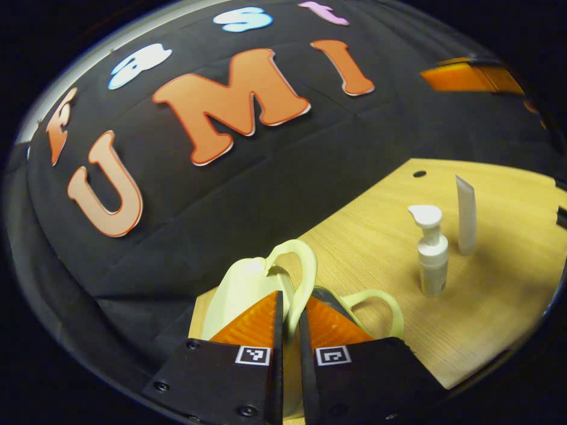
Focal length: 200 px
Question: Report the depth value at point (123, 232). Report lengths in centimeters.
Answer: 46.5cm.

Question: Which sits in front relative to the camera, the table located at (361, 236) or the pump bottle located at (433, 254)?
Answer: The pump bottle.

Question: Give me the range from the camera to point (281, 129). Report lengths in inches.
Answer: 20.4in.

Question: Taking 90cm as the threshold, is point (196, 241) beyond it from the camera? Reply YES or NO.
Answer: NO.

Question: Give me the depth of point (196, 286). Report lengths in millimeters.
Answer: 624mm.

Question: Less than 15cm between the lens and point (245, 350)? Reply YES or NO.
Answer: YES.

